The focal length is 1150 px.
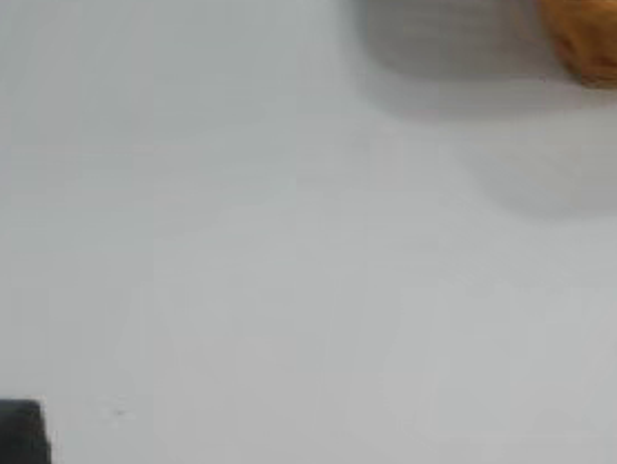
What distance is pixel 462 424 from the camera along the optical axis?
356mm

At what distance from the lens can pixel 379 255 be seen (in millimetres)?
395

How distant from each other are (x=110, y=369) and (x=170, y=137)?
0.314ft

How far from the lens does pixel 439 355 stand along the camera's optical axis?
37.1 centimetres

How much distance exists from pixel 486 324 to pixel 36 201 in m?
0.165

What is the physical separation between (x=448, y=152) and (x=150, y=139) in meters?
0.110

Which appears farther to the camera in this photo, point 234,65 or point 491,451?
point 234,65

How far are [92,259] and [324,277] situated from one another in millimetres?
79

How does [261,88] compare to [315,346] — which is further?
[261,88]

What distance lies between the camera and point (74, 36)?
46.5 cm

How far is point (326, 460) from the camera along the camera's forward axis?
0.354 meters

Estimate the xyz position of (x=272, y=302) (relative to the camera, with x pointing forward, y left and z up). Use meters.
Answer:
(0.388, 0.012, -0.023)

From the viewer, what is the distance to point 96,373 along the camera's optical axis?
1.246 feet

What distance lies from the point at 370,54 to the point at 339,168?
58mm

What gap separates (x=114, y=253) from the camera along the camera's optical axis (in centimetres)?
40.6

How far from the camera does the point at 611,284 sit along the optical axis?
1.247ft

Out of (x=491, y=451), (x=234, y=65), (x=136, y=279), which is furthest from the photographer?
(x=234, y=65)

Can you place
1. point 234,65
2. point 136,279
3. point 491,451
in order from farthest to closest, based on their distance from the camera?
point 234,65 > point 136,279 > point 491,451

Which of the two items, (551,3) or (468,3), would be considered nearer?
(551,3)

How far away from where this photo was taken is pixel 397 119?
0.431 meters

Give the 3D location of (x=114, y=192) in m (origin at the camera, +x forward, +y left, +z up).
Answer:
(0.420, 0.068, 0.014)

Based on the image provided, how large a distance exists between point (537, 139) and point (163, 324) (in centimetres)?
15.0

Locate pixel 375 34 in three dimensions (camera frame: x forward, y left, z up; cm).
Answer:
(45.7, -2.7, 7.8)
